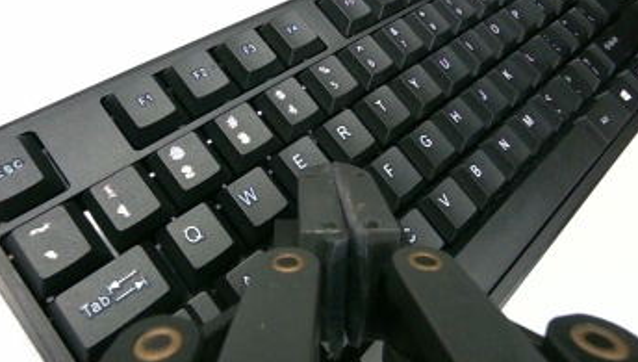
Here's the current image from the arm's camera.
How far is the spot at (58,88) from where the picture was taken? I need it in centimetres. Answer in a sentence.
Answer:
The range from the camera to the spot at (58,88) is 12.7 cm.
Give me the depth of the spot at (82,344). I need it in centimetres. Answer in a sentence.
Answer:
The distance between the lens and the spot at (82,344) is 8.7 cm.
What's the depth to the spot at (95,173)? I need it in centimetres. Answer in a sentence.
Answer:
The estimated depth of the spot at (95,173) from the camera is 10.3 cm.
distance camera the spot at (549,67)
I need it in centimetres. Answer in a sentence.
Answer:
From where the picture was taken, the spot at (549,67) is about 17.7 cm away.
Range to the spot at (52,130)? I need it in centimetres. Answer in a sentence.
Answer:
In this image, the depth of the spot at (52,130) is roughly 10.3 cm.
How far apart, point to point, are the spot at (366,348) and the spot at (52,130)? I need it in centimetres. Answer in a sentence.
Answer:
Measured point to point, the spot at (366,348) and the spot at (52,130) are 9.9 cm apart.
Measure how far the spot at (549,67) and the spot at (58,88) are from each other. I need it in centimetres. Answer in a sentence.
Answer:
The direct distance between the spot at (549,67) and the spot at (58,88) works out to 19.3 cm.
